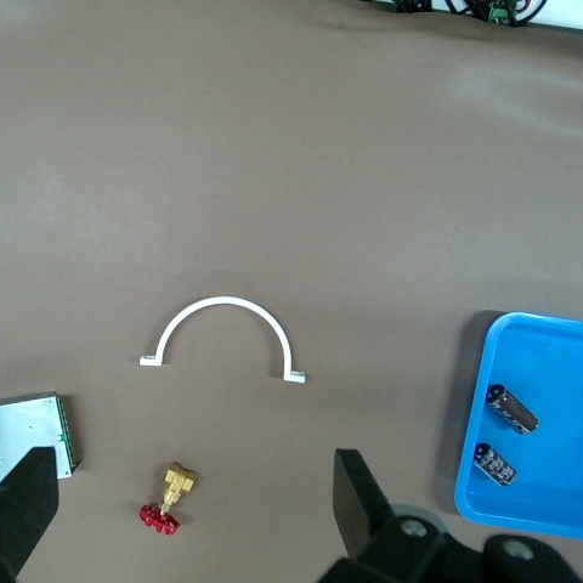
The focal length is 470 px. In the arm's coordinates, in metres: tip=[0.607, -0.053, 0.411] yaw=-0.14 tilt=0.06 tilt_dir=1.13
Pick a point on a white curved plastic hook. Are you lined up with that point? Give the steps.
White curved plastic hook: pixel (225, 300)
Where the gripper would land: (211, 336)
Offset right in the image ≈ 0.017 m
Offset up in the image ≈ 0.045 m
Image right, in the arm's axes = (cos(yaw), sin(yaw)) = (cos(-0.14), sin(-0.14)) = (0.990, -0.140)
Image up, in the arm's axes = (-sin(yaw), cos(yaw)) = (0.140, 0.990)
Move = offset right * image right + offset up * image up = 0.017 * (0.990, -0.140) + 0.045 * (0.140, 0.990) = (0.023, 0.042) m
Goal = tip + move = (0.607, -0.053) + (0.023, 0.042) = (0.630, -0.011) m
Distance to move = sqrt(0.023^2 + 0.042^2) = 0.048 m
Lined up (within 0.02 m)? 0.048 >= 0.02, so no
